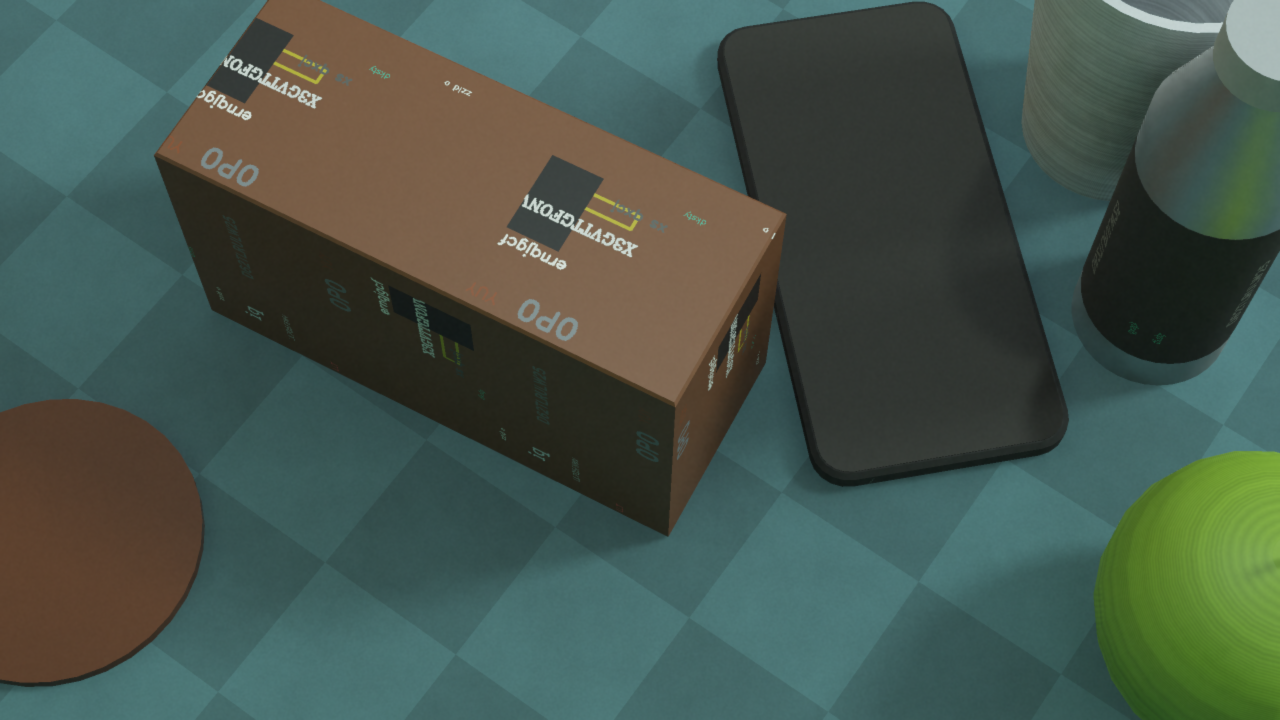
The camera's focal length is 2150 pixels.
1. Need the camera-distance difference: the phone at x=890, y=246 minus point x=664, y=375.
11.2 cm
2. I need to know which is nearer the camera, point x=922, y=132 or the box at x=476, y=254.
the box at x=476, y=254
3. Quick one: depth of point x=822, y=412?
63.0 cm
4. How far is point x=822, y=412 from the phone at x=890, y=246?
6.0 cm
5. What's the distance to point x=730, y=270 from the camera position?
55.6 cm
